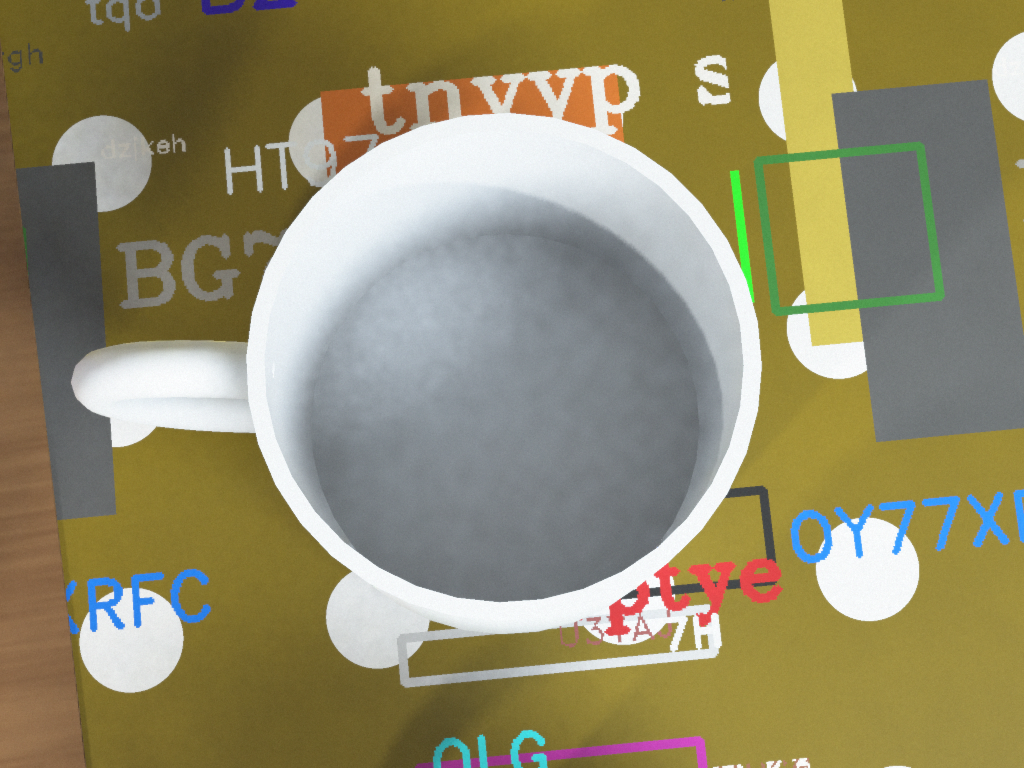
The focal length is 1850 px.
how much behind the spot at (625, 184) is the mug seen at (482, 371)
~0.057 m
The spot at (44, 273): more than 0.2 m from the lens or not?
Yep
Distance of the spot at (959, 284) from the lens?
~0.393 m
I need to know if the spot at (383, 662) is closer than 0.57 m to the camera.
Yep
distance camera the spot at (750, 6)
~0.403 m
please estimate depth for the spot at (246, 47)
~0.401 m
